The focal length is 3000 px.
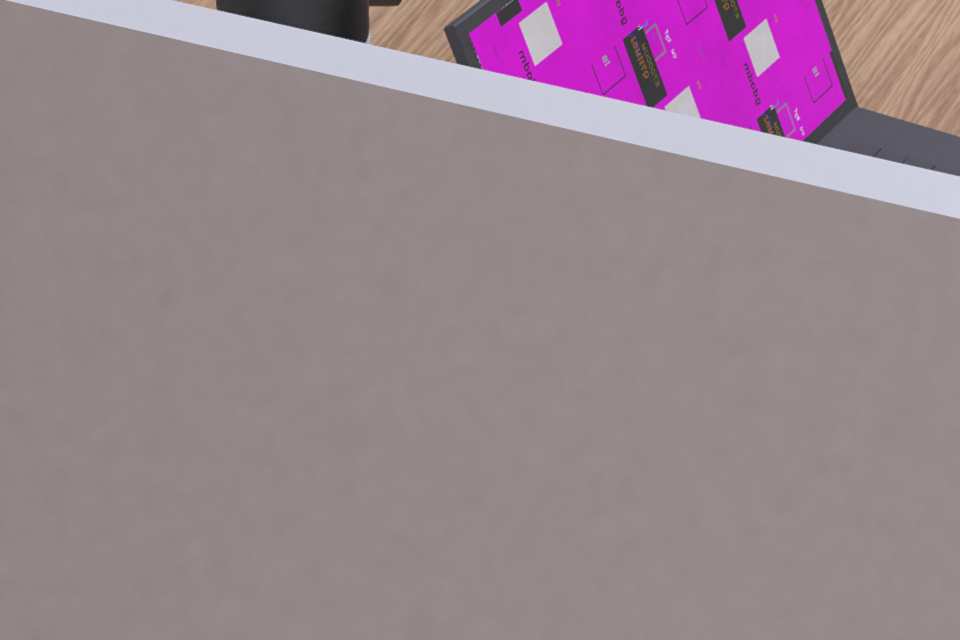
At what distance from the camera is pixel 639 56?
177.1cm

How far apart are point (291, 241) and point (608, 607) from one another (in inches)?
5.71

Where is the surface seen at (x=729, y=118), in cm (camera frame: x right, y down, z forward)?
(15.3, -12.3, 183.9)

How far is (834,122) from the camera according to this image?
1.931 metres

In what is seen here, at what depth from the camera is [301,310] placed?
88.7 centimetres

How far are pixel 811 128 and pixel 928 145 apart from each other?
7.6 cm

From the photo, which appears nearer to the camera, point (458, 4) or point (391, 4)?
point (391, 4)

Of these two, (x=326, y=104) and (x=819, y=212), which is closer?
(x=819, y=212)

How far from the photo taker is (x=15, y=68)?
0.886 metres

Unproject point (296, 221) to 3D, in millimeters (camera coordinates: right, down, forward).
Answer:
(-53, -29, 870)

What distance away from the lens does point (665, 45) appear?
179.2 centimetres

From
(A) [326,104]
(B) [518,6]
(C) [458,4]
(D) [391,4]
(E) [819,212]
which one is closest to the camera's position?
(E) [819,212]

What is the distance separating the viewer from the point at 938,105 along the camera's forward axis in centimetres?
197.8

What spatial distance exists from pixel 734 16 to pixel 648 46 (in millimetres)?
95

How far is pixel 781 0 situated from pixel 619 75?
0.185 metres

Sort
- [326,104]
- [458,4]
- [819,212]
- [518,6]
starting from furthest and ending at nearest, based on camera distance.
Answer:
[458,4], [518,6], [326,104], [819,212]

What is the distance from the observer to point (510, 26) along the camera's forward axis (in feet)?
5.506

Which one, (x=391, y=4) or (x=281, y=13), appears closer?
(x=281, y=13)

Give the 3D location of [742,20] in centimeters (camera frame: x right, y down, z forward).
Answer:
(16.2, -18.5, 185.7)

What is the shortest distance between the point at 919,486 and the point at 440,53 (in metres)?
1.246

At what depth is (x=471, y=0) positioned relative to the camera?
6.896ft

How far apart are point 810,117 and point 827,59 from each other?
0.045 metres

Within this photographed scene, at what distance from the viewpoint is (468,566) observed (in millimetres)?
912
